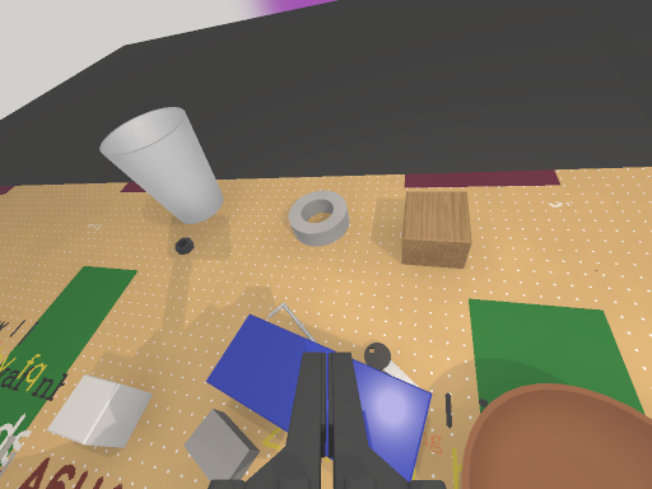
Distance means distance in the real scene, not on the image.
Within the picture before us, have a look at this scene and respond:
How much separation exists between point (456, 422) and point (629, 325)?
126mm

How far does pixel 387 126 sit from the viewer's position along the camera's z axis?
1.52 meters

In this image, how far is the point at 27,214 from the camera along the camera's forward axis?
1.362 feet

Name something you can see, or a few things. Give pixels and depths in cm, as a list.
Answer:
- cube (101, 413): 17.3 cm
- hex key (297, 321): 21.9 cm
- nut (184, 246): 29.0 cm
- block (273, 380): 15.3 cm

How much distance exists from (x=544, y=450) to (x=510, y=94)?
71.76 inches

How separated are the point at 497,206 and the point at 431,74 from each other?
76.59 inches

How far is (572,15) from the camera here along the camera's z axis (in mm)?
1916

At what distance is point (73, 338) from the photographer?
256 millimetres

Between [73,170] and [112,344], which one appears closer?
[112,344]

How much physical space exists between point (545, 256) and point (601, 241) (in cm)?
4.3

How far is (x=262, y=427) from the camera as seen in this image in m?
0.18

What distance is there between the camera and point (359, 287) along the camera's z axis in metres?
0.23

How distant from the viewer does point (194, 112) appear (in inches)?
86.37

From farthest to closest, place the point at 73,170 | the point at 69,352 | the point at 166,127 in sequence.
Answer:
1. the point at 73,170
2. the point at 166,127
3. the point at 69,352

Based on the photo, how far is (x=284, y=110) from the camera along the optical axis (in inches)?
74.90

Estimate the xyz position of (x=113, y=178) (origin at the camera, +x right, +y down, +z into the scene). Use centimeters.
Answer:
(-134.9, -41.7, 178.1)

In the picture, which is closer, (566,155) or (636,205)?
(636,205)

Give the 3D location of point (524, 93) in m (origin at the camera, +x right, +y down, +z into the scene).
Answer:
(1.033, -0.787, 1.460)
